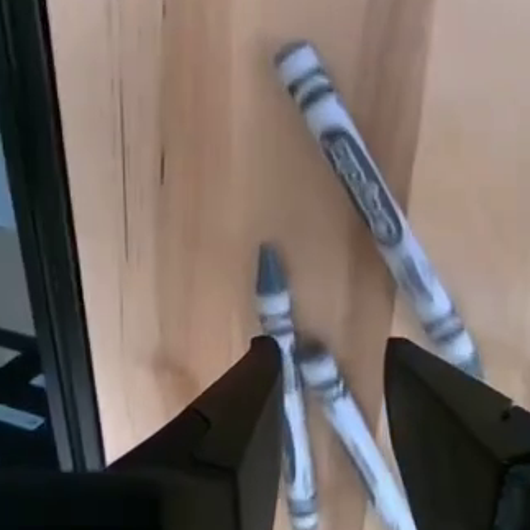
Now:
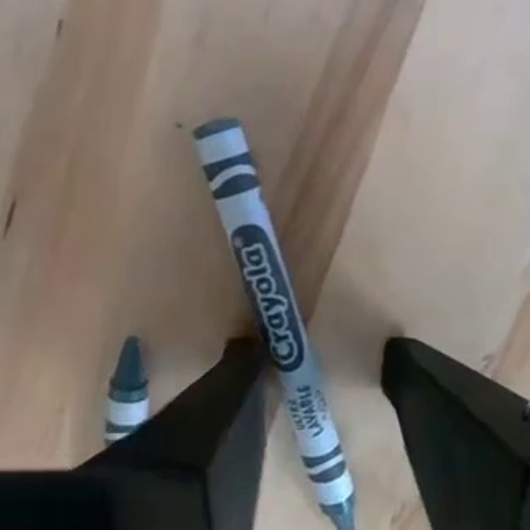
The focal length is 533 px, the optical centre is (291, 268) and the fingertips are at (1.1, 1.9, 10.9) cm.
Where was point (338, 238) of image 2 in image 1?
[418, 126]
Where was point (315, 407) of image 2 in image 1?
[422, 276]
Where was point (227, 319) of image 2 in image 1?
[340, 216]
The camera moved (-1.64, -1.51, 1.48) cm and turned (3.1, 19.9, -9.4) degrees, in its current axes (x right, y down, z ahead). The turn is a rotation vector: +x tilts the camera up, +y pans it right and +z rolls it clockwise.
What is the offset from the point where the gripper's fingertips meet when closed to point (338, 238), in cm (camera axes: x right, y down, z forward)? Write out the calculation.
Match in image 1: (418, 126)
Lens distortion: small
Corrected for the turn = (418, 126) rotated by (-3.1, -19.9, 9.4) degrees = (249, 167)
Disparity in x = 249 - 338 = -89 px
Pixels from centre = 249 - 291 = -42 px
Depth = (focal length * move right - pixels from centre * move ahead) / disparity = (533 * (-1.64) - (-42) * 1.48) / (-89) = (-874.12 - (-62.16)) / (-89) = -811.96 / (-89) = 9.1 cm
Right of the camera = (x - centre x) * depth / focal length = (338 - 291) * 9.1 / 533 = 0.8 cm
Down from the camera = (y - centre y) * depth / focal length = (238 - 268) * 9.1 / 533 = -0.5 cm
From the fingertips = (right, down, depth) - fingertips = (0.8, -0.5, 9.1) - (1.1, 1.9, 10.9) = (-0.3, -2.4, -1.8) cm
Between the fingers? no
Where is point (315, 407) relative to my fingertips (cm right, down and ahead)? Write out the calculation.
Match in image 1: (422, 276)
Lens distortion: small
Corrected for the turn = (422, 276) rotated by (-3.1, -19.9, 9.4) degrees = (230, 310)
Disparity in y = 310 - 407 = -97 px
Pixels from centre = 310 - 268 = 42 px
Depth = (focal length * move down - pixels from centre * move ahead) / disparity = (533 * (-1.51) - 42 * 1.48) / (-97) = (-804.83 - 62.16) / (-97) = -866.99 / (-97) = 8.9 cm
Right of the camera = (x - centre x) * depth / focal length = (315 - 291) * 8.9 / 533 = 0.4 cm
Down from the camera = (y - centre y) * depth / focal length = (407 - 268) * 8.9 / 533 = 2.3 cm
From the fingertips = (right, down, depth) - fingertips = (0.4, 2.3, 8.9) - (1.1, 1.9, 10.9) = (-0.7, 0.4, -2.0) cm
Between the fingers? yes
